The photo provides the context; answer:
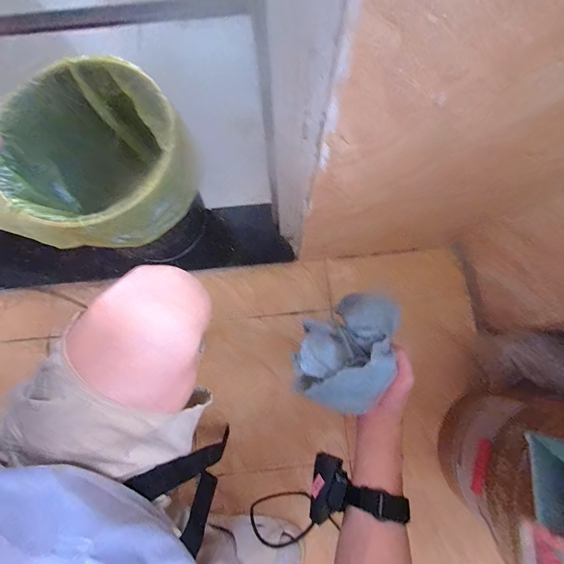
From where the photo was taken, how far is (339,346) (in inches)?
14.06

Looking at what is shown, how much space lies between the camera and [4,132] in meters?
0.41

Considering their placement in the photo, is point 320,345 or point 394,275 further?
point 394,275

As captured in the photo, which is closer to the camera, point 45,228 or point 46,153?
point 45,228

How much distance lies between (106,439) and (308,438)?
1.326ft

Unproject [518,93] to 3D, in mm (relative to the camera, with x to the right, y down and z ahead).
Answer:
(171, -136, 210)

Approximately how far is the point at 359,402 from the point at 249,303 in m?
0.32

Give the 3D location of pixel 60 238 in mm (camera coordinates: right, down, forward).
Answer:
(-302, -59, 398)

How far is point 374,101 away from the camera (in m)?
0.21

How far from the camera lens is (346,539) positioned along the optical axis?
1.053 feet

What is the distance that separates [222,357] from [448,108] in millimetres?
540

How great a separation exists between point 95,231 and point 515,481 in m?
0.63

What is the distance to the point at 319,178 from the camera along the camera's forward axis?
0.982ft

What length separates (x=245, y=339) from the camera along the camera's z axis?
0.61 metres

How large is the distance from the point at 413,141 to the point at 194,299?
0.783ft

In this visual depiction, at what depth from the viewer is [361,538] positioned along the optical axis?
1.019 ft

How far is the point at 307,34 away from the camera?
210 millimetres

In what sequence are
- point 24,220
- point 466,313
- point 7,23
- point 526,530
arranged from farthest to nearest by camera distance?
point 7,23 > point 466,313 > point 24,220 > point 526,530

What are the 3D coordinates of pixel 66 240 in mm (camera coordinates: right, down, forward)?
(-300, -57, 406)

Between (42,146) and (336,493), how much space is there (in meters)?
0.64

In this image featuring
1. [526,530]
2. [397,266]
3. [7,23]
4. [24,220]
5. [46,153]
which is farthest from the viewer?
[7,23]

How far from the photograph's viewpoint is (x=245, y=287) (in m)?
0.63

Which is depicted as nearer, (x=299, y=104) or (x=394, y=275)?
(x=299, y=104)
